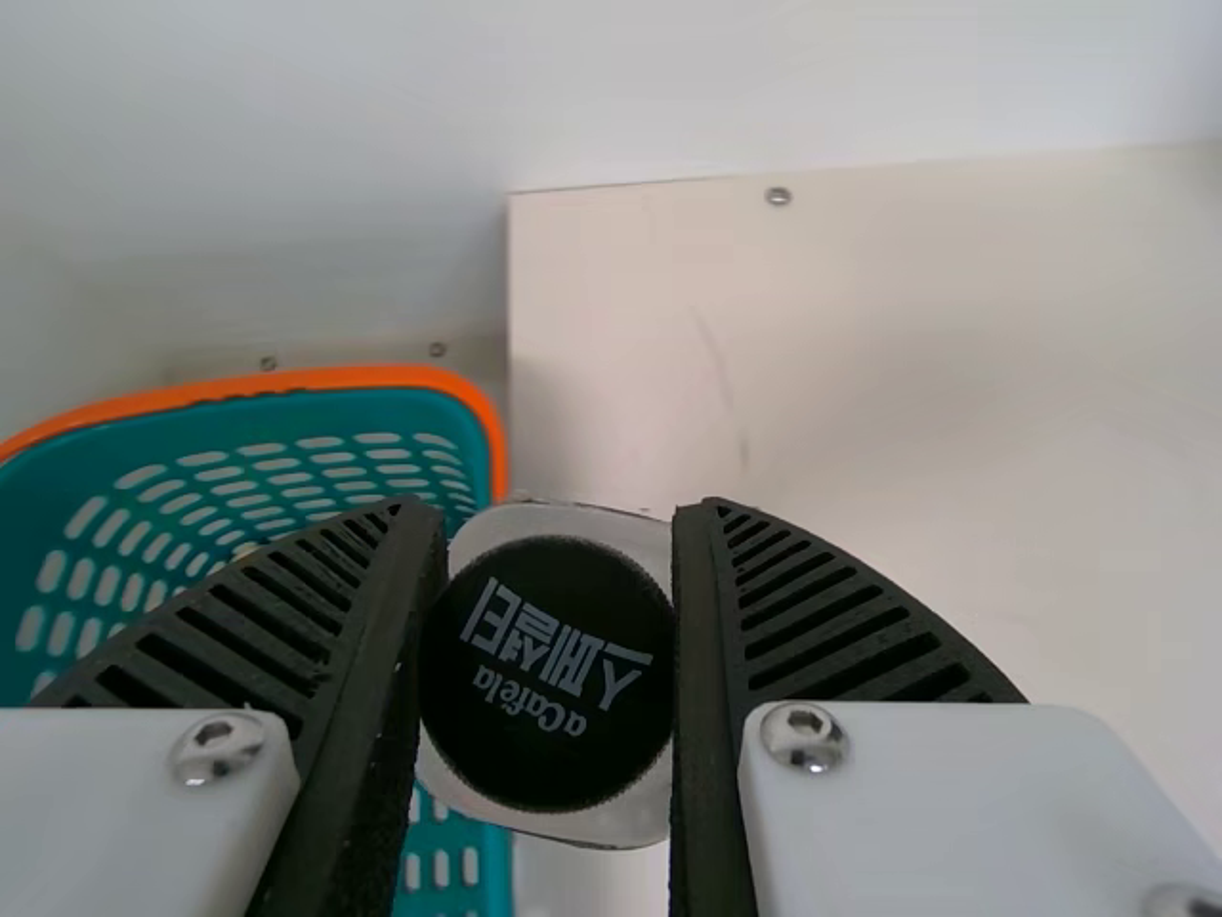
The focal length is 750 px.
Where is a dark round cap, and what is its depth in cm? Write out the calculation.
Position in the image: (548, 635)
Opposite edges: (547, 537), (547, 810)
Span in the image = 810 - 537 = 273 px
True span ≈ 3.8 cm
Distance = focal length · true span / span in the image = 750 · 3.8 / 273 = 10.4 cm
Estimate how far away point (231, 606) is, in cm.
9.4
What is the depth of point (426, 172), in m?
0.461
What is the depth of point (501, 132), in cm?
43.5
